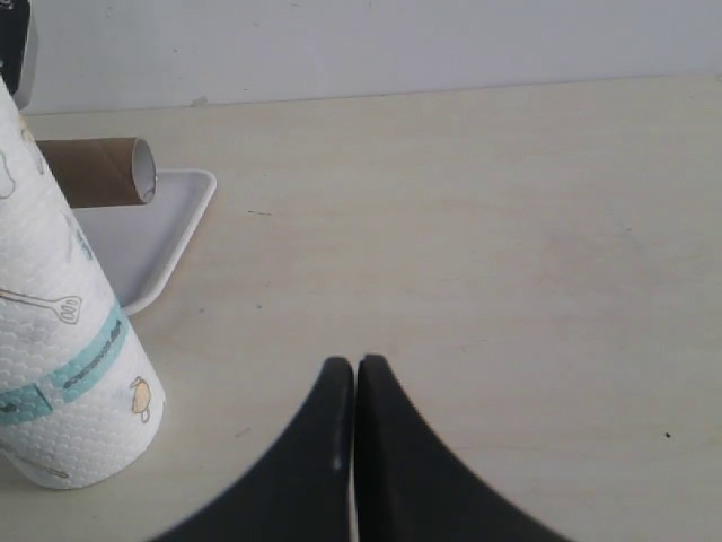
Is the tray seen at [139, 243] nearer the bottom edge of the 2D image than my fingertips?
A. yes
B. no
B
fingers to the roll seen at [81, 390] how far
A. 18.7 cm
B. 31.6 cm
A
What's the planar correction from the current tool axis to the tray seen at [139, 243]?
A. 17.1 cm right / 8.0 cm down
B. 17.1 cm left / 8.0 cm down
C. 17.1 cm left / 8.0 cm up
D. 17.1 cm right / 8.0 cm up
B
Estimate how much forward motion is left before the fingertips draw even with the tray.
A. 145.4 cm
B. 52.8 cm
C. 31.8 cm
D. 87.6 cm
C
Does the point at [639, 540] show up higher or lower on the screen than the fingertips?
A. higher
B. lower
B
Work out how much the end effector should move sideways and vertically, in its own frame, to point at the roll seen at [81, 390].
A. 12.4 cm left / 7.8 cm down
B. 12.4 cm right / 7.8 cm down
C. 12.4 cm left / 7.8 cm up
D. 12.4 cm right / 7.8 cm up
A
